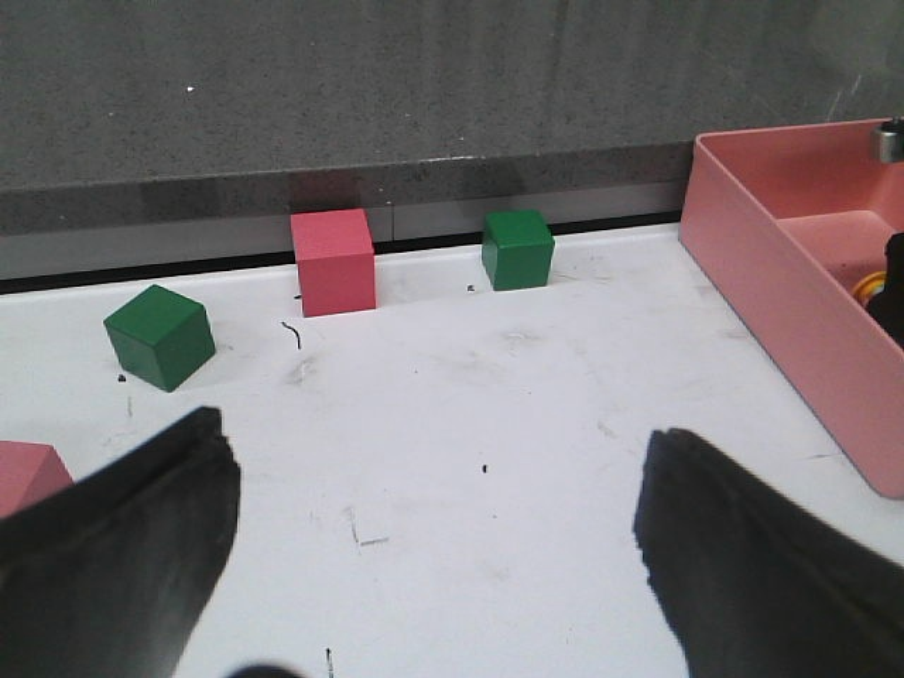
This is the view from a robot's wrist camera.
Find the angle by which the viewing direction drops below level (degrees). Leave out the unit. 45
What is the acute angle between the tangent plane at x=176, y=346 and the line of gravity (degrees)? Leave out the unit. 2
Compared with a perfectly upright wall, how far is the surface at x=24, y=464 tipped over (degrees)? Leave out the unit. 88
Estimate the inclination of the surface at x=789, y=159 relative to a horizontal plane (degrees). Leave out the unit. 89
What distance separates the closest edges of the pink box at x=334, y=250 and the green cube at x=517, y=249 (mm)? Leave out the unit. 96
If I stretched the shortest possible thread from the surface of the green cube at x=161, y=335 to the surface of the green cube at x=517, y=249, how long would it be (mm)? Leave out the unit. 224
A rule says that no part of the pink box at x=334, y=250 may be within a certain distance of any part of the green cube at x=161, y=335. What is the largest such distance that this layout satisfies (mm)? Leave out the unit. 71
